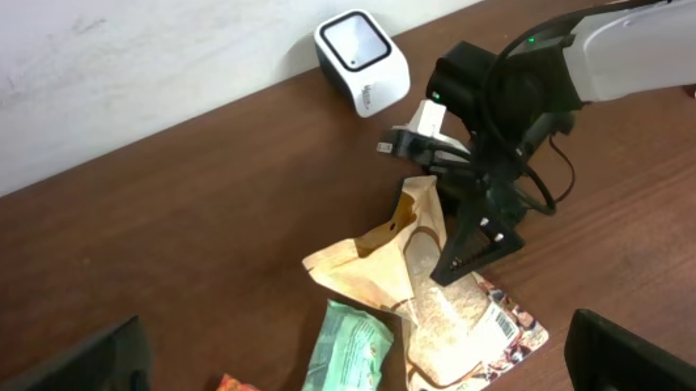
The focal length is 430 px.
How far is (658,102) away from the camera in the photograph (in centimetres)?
53.2

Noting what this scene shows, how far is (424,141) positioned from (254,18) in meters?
0.34

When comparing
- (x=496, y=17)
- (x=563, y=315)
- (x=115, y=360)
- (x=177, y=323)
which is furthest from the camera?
(x=496, y=17)

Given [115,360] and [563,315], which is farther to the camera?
[563,315]

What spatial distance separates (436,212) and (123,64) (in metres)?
0.43

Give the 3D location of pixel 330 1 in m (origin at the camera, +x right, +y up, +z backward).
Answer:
(-0.024, 0.272, -0.590)

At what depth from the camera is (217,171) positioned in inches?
22.13

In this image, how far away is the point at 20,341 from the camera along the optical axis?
1.513 feet

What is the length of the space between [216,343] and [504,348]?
0.28 meters

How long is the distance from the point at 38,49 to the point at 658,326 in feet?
2.31

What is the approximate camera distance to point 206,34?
21.69 inches

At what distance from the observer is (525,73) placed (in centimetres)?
32.8

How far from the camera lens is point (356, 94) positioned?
1.784 ft

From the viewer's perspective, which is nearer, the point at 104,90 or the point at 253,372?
the point at 253,372

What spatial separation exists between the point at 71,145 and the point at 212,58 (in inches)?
8.89

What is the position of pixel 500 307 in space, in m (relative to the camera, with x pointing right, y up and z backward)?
(0.140, -0.103, -0.386)

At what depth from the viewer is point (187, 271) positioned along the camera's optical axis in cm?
48.3

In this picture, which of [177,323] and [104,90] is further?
[104,90]

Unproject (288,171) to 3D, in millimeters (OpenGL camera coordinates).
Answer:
(-76, 30, -546)

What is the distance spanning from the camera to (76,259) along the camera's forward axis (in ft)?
1.68

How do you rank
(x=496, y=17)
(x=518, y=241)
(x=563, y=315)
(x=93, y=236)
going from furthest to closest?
(x=496, y=17), (x=93, y=236), (x=563, y=315), (x=518, y=241)

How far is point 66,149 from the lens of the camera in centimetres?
58.3
